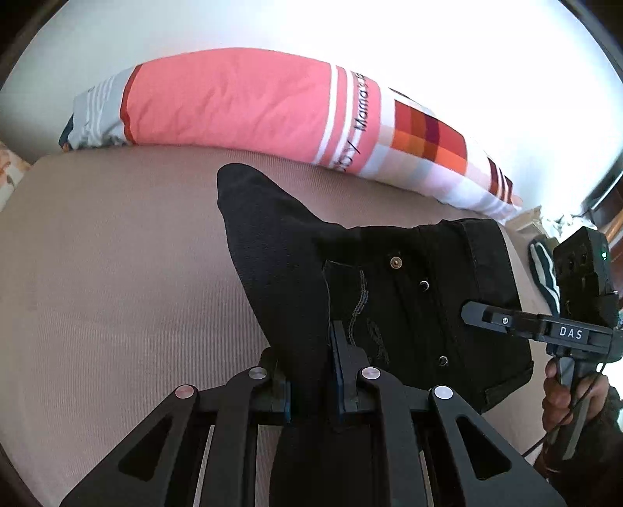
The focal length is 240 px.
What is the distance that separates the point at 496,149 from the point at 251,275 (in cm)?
64.0

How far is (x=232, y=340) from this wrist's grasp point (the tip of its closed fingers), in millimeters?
90

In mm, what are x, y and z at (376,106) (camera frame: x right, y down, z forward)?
(89, -218, 271)

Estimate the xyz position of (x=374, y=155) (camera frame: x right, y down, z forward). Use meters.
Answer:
(0.090, -0.156, 0.309)

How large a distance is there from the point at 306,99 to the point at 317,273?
0.26 meters

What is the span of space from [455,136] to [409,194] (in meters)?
0.14

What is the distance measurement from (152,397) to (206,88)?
341 mm

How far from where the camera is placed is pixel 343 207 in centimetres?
31.9

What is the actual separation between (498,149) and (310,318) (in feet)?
2.09

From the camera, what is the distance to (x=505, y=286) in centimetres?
14.6

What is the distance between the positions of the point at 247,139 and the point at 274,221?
0.786ft

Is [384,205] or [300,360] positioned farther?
[384,205]

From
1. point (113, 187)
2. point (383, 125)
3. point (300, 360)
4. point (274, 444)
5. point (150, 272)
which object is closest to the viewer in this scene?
point (300, 360)

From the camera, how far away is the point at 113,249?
0.18 m

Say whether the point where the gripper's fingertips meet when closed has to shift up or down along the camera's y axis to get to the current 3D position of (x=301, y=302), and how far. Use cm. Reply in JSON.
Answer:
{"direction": "up", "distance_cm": 1.9}

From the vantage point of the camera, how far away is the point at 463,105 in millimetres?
329

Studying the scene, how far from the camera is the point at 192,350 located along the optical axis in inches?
6.61

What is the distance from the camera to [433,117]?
0.30m

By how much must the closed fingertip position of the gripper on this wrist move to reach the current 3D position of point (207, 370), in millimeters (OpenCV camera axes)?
(-83, 50, 33)

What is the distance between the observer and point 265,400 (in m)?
0.07

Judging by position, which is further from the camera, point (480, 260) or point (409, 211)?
point (409, 211)

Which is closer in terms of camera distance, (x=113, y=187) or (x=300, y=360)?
(x=300, y=360)

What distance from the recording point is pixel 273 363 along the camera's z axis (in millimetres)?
89

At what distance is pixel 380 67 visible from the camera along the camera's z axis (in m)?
0.28

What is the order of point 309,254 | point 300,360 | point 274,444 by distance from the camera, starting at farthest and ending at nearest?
point 274,444 > point 309,254 > point 300,360

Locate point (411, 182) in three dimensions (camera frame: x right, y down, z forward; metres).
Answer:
(0.169, -0.138, 0.363)

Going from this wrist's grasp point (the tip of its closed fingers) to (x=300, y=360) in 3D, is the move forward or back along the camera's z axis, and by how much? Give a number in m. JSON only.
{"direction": "back", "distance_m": 0.040}
